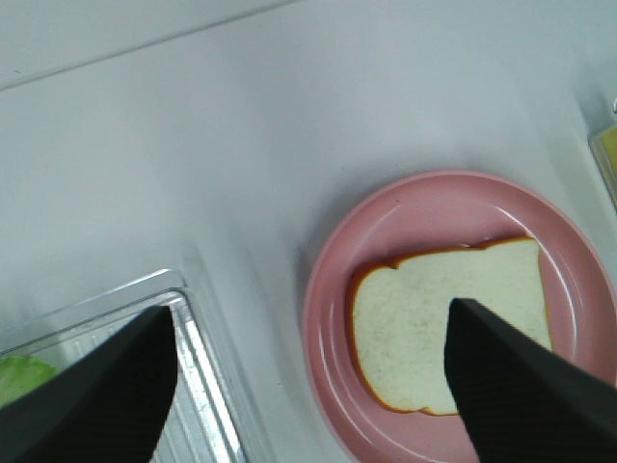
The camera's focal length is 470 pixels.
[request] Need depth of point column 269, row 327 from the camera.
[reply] Approx. 12.5 inches.
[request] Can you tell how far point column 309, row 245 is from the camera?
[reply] Approx. 12.9 inches.
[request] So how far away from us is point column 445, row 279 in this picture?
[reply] Approx. 12.1 inches.
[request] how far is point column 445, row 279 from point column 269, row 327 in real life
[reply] Approx. 4.7 inches.
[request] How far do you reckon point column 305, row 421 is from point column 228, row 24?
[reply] Approx. 10.8 inches.
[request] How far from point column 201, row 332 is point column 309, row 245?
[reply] Approx. 3.6 inches.
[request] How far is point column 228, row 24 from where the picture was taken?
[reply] Approx. 13.2 inches.
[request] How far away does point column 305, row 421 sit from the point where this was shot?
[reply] Approx. 12.4 inches.
